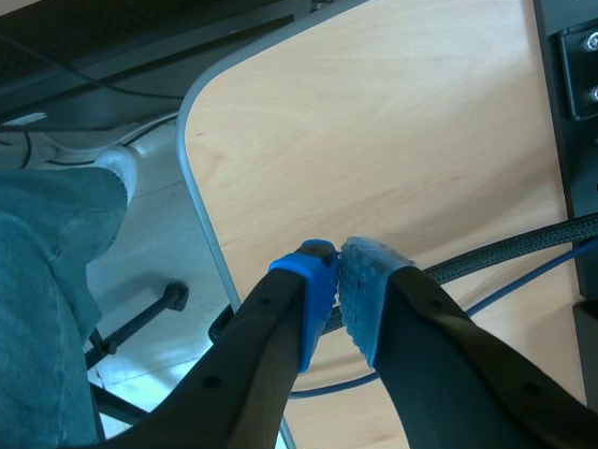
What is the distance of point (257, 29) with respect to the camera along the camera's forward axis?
1.640 feet

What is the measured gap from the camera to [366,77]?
0.270m

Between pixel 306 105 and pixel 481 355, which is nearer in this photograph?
pixel 481 355

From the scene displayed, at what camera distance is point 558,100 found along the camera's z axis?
0.269 meters

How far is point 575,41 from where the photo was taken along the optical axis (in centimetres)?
25.7

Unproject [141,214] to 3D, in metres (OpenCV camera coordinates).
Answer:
(-0.382, -0.024, 1.024)

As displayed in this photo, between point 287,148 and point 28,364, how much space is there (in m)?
0.440

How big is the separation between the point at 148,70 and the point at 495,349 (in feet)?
1.784

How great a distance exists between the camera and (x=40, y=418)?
491 millimetres

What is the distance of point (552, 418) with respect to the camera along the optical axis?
0.192 feet

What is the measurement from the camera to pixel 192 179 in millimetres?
285

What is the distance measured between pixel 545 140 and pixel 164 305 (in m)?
0.905

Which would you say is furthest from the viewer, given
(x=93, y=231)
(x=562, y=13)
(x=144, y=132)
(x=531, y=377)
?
(x=144, y=132)

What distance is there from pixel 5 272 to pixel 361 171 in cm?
46.5

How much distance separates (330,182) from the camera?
11.21 inches

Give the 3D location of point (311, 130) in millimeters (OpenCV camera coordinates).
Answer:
(8, -61, 277)

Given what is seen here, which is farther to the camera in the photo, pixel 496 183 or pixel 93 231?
pixel 93 231

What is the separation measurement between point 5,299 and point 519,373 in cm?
58.2

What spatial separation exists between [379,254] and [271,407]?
5.4cm

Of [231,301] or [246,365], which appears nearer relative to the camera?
[246,365]

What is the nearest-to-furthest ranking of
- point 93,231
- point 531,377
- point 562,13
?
point 531,377, point 562,13, point 93,231

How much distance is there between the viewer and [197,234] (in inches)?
40.61

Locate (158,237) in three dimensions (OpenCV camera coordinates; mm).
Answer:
(-345, 33, 1035)
